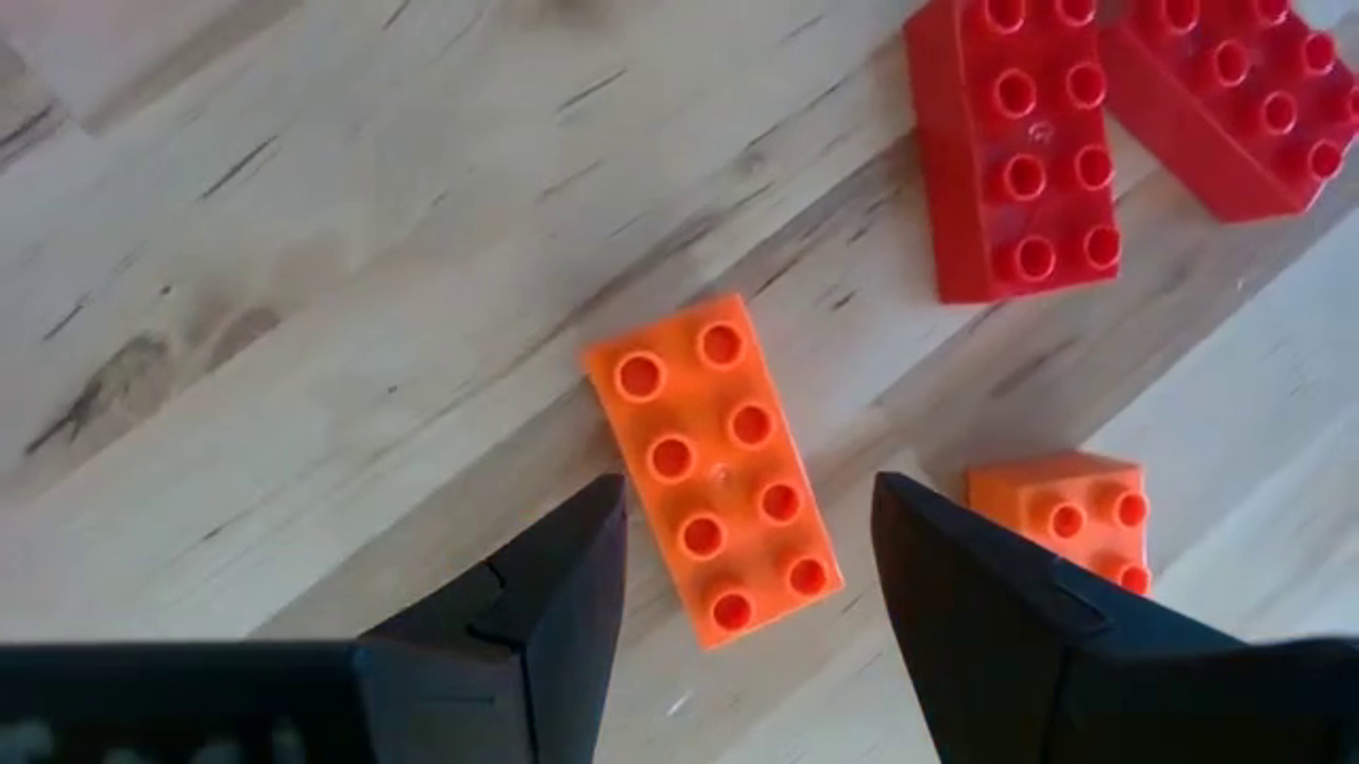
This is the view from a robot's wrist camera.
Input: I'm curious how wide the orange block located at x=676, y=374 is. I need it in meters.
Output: 0.030 m.
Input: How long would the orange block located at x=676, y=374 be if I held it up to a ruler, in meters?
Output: 0.062 m.
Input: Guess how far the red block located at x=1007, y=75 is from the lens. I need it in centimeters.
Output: 13.2 cm.
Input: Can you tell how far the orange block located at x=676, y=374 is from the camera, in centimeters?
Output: 12.8 cm.
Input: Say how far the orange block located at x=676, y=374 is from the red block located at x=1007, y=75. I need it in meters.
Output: 0.086 m.
